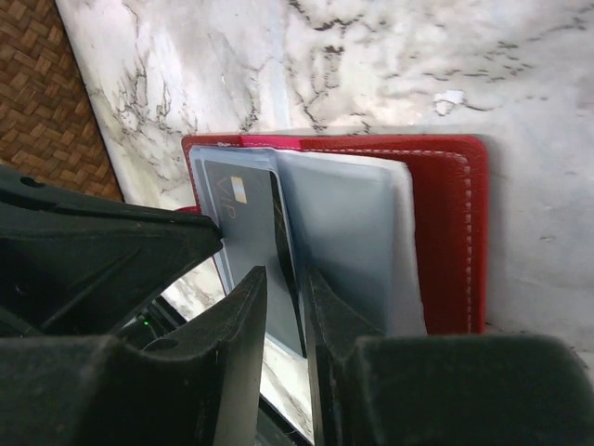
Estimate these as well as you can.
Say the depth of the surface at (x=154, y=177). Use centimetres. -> 26.3 centimetres
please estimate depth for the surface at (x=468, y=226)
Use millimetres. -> 91 millimetres
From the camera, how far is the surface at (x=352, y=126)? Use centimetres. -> 11.0 centimetres
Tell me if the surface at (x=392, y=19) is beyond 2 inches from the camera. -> yes
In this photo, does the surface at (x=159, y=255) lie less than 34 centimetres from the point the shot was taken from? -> yes
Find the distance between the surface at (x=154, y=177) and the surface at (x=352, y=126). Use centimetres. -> 19.5 centimetres
